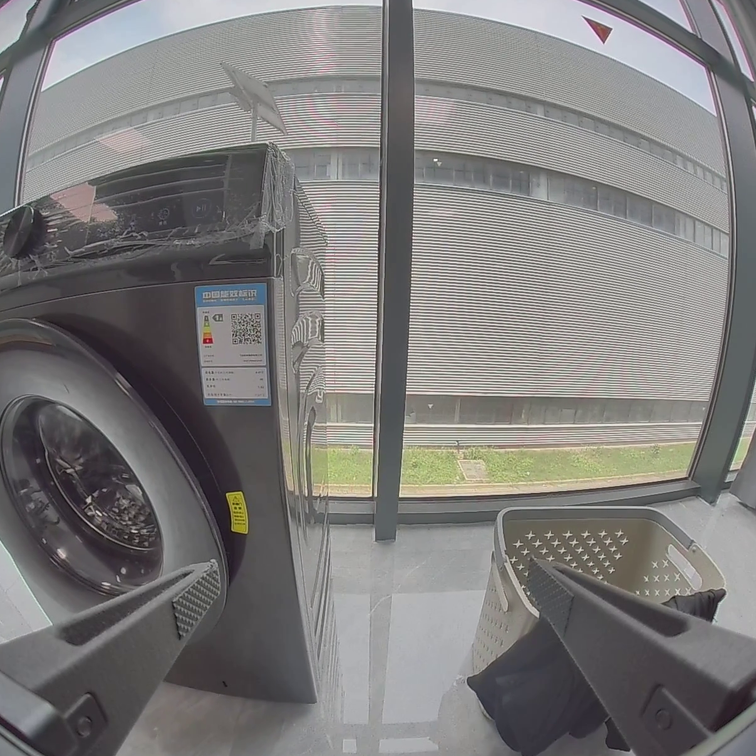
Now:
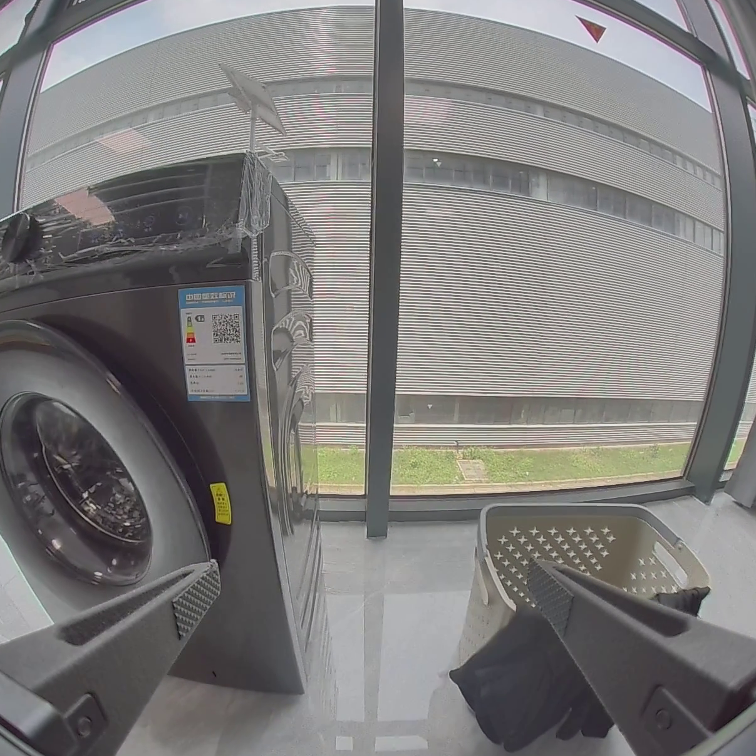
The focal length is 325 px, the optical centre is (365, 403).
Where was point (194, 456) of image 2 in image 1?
[209, 463]
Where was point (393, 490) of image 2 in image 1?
[401, 492]
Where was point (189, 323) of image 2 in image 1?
[206, 323]
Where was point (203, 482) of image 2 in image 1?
[219, 490]
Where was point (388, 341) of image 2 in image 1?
[398, 341]
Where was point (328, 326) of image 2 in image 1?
[334, 326]
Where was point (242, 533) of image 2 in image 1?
[256, 541]
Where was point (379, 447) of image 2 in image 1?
[389, 448]
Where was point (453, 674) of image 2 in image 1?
[470, 681]
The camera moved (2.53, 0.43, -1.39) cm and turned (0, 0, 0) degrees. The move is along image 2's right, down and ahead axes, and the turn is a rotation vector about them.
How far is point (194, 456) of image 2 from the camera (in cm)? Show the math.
Same point in image 1: (209, 463)
Lens distortion: too large to triangulate
Depth: about 32.6 cm
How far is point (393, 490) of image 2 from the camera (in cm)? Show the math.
Same point in image 1: (401, 492)
Lens distortion: small
Corrected for the turn = (401, 492) rotated by (0, 0, 0) degrees = (401, 492)
Shift in x = 401 - 393 = 8 px, too small to triangulate
Depth: about 111.7 cm
